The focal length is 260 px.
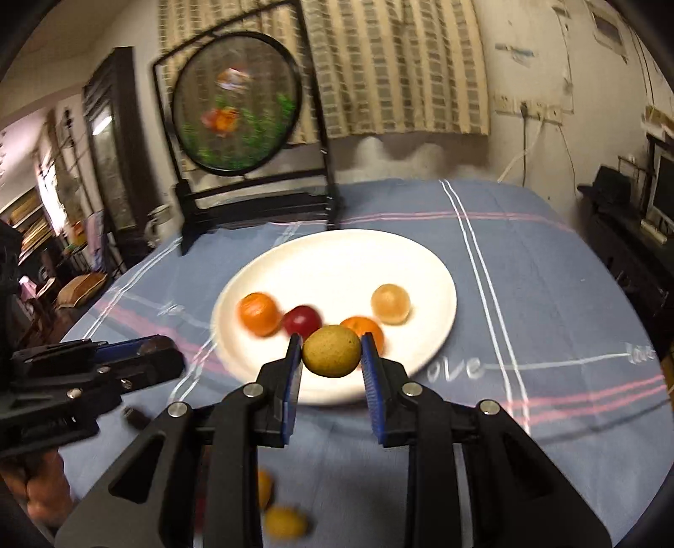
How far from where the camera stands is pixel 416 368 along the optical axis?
0.173m

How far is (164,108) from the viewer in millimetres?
382

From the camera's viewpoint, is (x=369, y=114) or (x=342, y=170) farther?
(x=342, y=170)

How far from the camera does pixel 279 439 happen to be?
0.207ft

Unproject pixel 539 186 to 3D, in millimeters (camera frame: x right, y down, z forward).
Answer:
(894, -386, 809)

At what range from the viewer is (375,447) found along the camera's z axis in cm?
15.5

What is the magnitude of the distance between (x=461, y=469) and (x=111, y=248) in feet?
7.579

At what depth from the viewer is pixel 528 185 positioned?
0.831 m

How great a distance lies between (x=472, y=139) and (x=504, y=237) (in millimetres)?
767

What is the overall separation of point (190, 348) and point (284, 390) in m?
0.246

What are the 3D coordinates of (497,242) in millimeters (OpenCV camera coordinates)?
(231, -46, 312)

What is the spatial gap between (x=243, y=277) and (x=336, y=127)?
0.778 m

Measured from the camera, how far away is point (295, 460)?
0.507 ft

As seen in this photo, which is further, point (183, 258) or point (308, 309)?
point (183, 258)

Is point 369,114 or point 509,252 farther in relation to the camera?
point 369,114

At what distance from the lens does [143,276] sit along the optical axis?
0.429m

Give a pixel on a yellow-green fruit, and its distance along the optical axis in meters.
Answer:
[331, 350], 0.107 meters

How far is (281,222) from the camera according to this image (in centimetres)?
51.1
